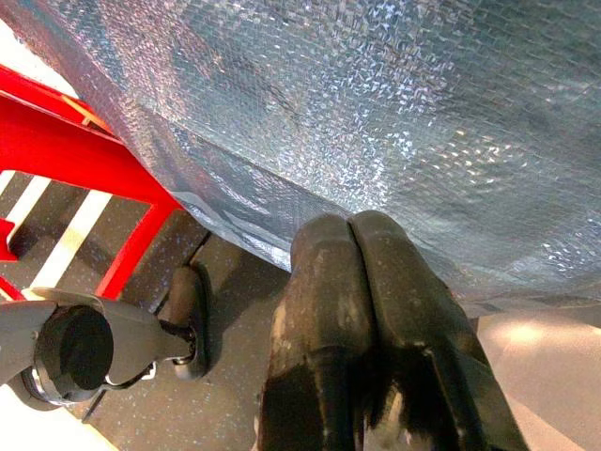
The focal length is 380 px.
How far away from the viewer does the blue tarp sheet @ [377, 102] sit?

119 millimeters

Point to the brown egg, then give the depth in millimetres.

brown egg not visible

